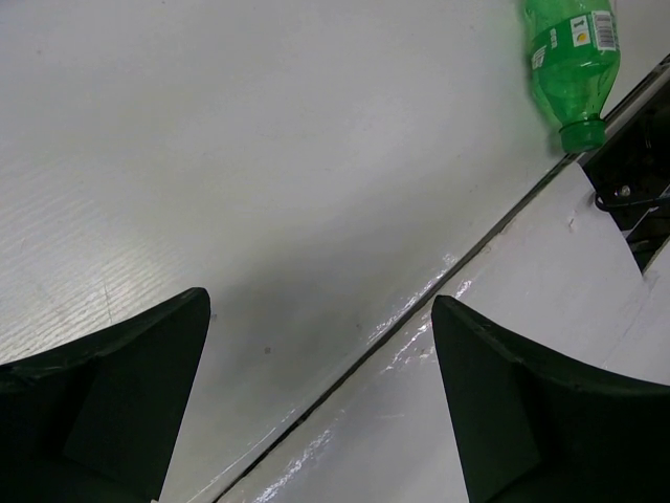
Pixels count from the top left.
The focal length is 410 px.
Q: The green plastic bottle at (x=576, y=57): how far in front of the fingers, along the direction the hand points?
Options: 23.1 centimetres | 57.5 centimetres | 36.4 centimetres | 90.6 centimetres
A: 23.1 centimetres
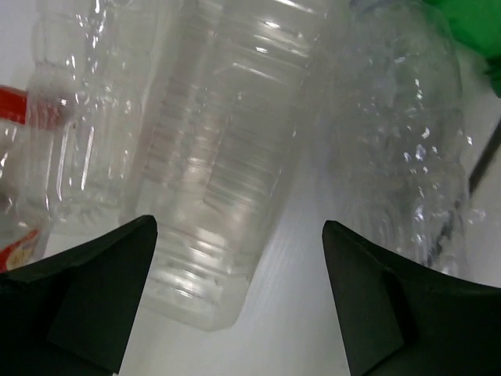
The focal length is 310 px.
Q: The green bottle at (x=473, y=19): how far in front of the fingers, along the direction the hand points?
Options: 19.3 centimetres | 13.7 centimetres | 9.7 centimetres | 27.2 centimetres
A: 9.7 centimetres
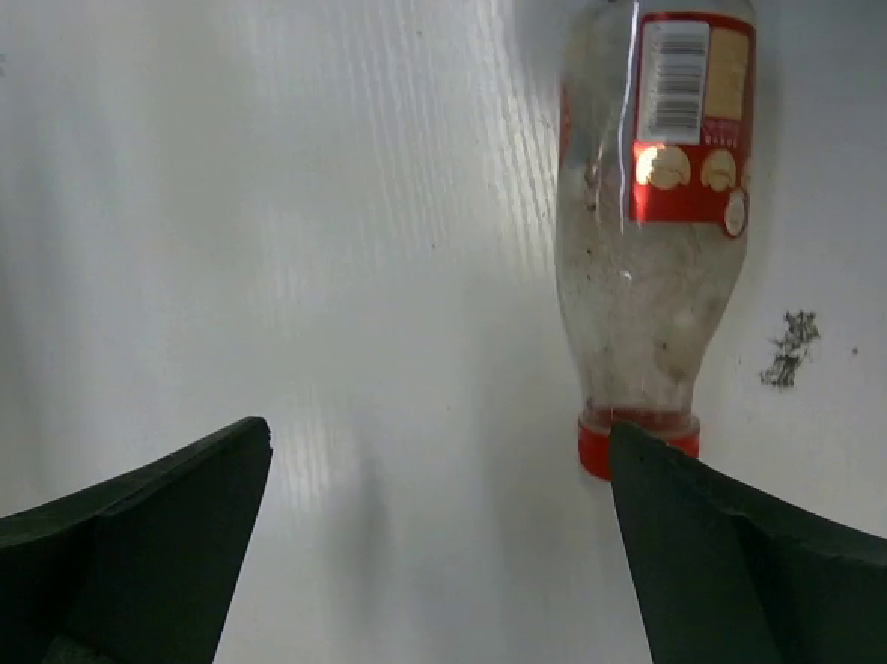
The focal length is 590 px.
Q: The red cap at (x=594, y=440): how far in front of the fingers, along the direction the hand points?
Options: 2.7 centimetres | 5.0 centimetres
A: 2.7 centimetres
